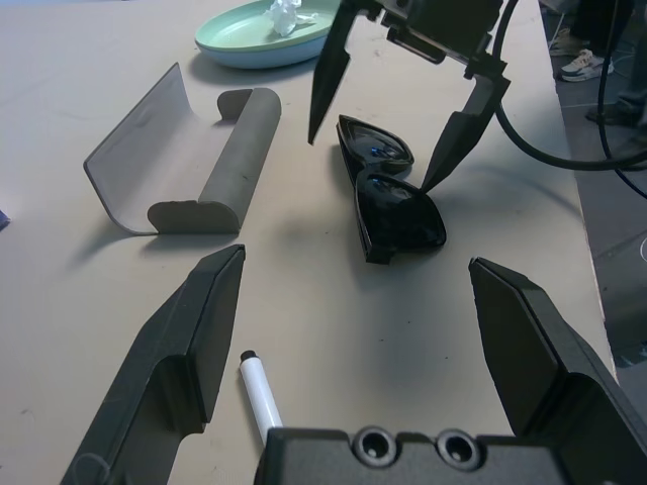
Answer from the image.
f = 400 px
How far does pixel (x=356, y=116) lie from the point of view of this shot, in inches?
13.1 in.
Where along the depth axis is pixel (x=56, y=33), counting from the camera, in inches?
24.6 in.
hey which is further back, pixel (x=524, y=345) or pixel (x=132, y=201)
Pixel (x=132, y=201).
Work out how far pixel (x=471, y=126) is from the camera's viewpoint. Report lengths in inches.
9.2 in.
